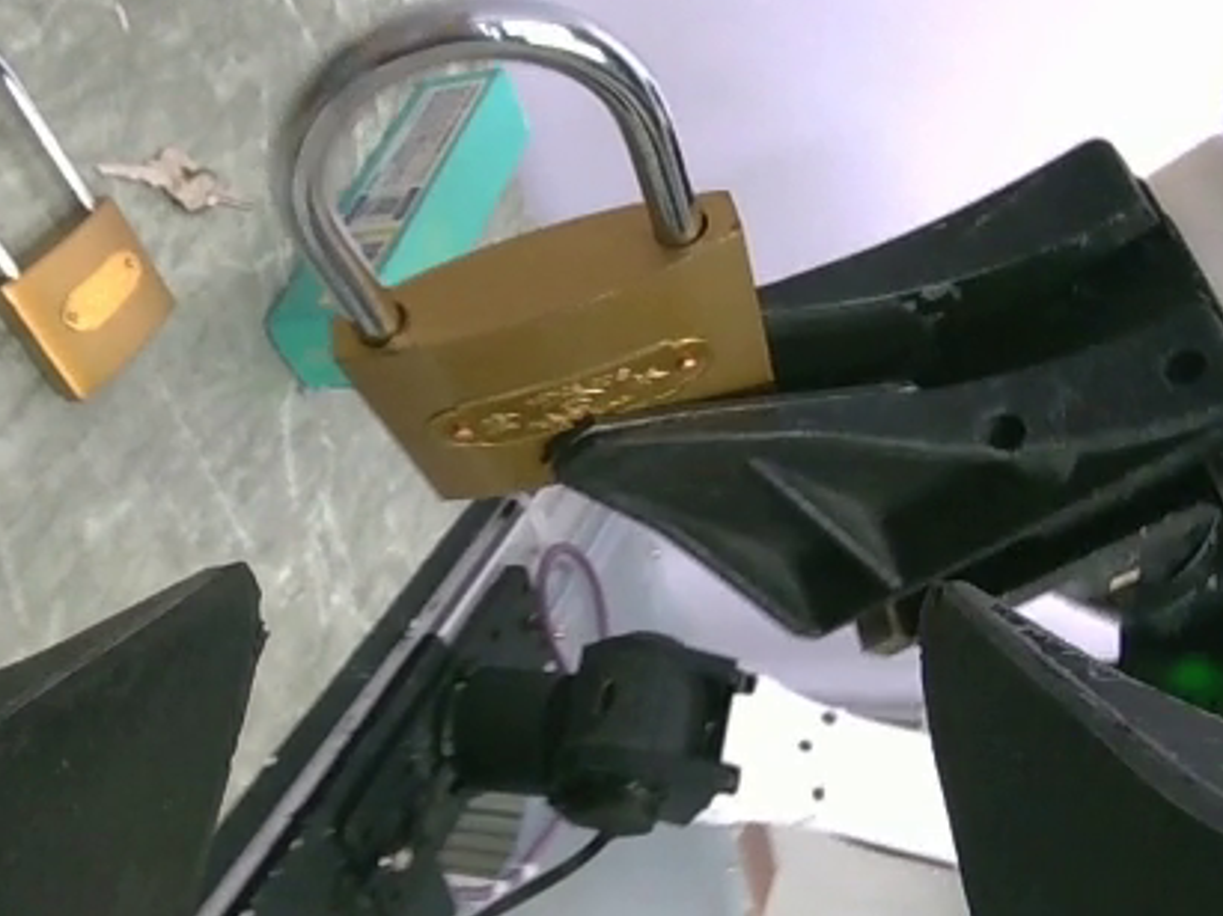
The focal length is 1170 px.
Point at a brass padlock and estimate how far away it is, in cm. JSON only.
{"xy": [620, 310], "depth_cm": 18.7}
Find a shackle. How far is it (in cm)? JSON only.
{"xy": [468, 28], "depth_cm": 14.3}
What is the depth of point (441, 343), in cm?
18.6
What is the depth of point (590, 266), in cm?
18.7
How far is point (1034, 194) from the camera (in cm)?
22.2
